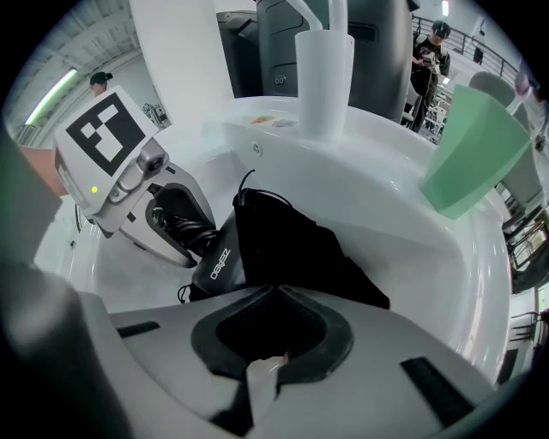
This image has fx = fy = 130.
(1) Which one is more in the foreground, the spot at pixel x=371, y=141 or the spot at pixel x=282, y=189? Answer in a sentence.
Solution: Between the spot at pixel x=282, y=189 and the spot at pixel x=371, y=141, the nearer to the camera turns out to be the spot at pixel x=371, y=141.
(2) Does the spot at pixel x=360, y=243 or the dryer at x=218, y=258 sit farther from the camera? Answer in a sentence.
Solution: Of the pair the spot at pixel x=360, y=243 and the dryer at x=218, y=258, the one farther out is the spot at pixel x=360, y=243.
(3) Depth estimate for the spot at pixel x=202, y=163, please. Answer in a sentence.
Solution: The spot at pixel x=202, y=163 lies at roughly 0.243 metres from the camera.
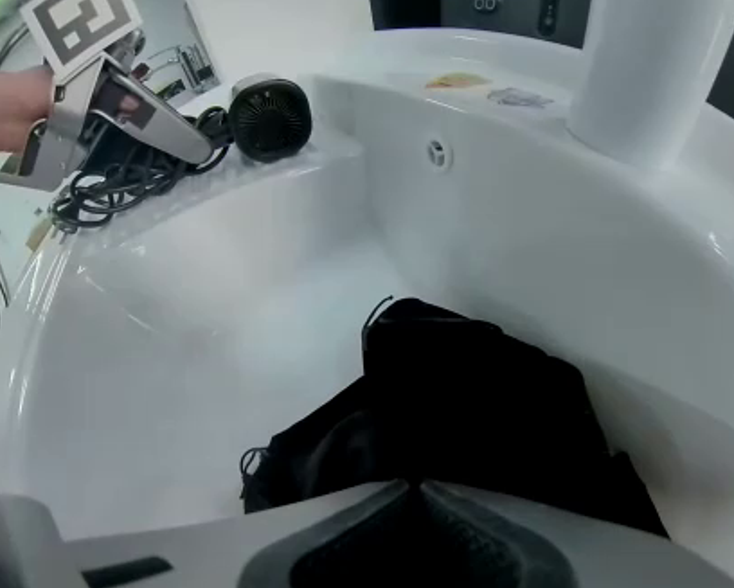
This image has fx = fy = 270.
(4) Which one is more in the foreground, the spot at pixel x=528, y=225 or the spot at pixel x=249, y=223? Answer in a sentence.
Solution: Between the spot at pixel x=249, y=223 and the spot at pixel x=528, y=225, the nearer to the camera turns out to be the spot at pixel x=528, y=225.
(5) Does the spot at pixel x=508, y=263 or the spot at pixel x=614, y=202 sit farther from the camera? Answer in a sentence.
Solution: Of the pair the spot at pixel x=508, y=263 and the spot at pixel x=614, y=202, the one farther out is the spot at pixel x=508, y=263.
(6) Depth estimate for the spot at pixel x=510, y=216, please. Answer in a sentence.
Solution: The spot at pixel x=510, y=216 lies at roughly 0.134 metres from the camera.
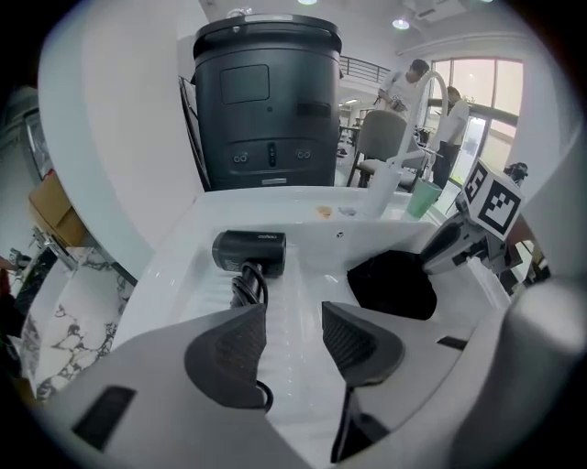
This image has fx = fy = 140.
(7) Which one is more in the foreground, the spot at pixel x=335, y=266 or the spot at pixel x=205, y=149? Answer in a sentence.
Solution: Between the spot at pixel x=205, y=149 and the spot at pixel x=335, y=266, the nearer to the camera turns out to be the spot at pixel x=335, y=266.
(8) Does the spot at pixel x=165, y=215 or the spot at pixel x=238, y=299 sit farther from the camera? Answer in a sentence.
Solution: Of the pair the spot at pixel x=165, y=215 and the spot at pixel x=238, y=299, the one farther out is the spot at pixel x=165, y=215.
(9) Depth estimate for the hair dryer at x=249, y=251, please. Answer in a sentence.
Solution: The hair dryer at x=249, y=251 lies at roughly 0.196 metres from the camera.
